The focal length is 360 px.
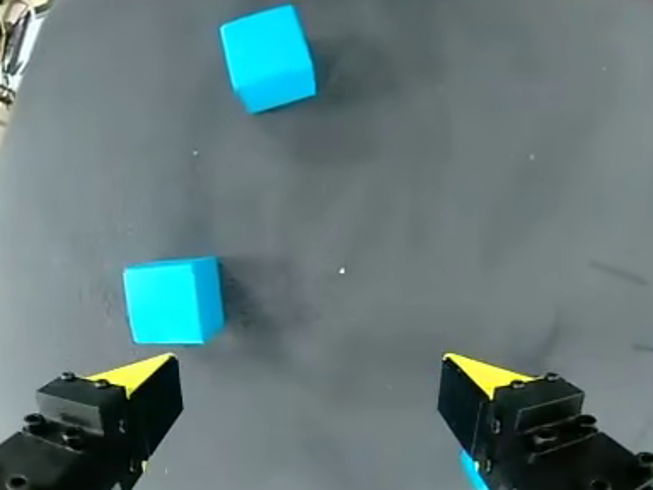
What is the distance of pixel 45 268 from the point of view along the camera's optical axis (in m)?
0.153

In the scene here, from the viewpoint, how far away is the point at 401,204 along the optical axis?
0.470 ft

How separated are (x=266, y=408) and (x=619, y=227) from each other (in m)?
0.194

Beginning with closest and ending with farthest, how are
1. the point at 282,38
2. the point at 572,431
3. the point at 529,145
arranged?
the point at 572,431
the point at 282,38
the point at 529,145

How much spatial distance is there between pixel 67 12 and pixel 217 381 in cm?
23.5

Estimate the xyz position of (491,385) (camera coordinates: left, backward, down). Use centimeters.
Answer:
(-3.9, -7.5, 3.3)

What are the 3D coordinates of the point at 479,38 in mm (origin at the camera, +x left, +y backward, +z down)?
(-72, -138, -96)

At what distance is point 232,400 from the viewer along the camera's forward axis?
15.0 centimetres

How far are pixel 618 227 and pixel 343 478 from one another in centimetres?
18.5

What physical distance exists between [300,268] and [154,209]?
71mm

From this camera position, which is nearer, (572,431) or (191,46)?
(572,431)

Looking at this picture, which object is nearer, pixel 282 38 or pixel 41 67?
pixel 282 38

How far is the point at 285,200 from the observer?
145 millimetres

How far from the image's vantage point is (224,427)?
151 mm

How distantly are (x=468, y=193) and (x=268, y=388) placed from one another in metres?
0.120

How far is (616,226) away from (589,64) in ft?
0.282

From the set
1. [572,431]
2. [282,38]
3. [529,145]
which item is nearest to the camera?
[572,431]

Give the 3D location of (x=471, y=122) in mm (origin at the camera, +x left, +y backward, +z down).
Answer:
(-63, -140, -52)

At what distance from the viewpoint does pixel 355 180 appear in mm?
144

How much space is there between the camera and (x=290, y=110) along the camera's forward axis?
0.143 metres

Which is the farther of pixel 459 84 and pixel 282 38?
pixel 459 84

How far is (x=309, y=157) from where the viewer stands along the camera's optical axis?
0.144 metres

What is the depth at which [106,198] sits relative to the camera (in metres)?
0.149
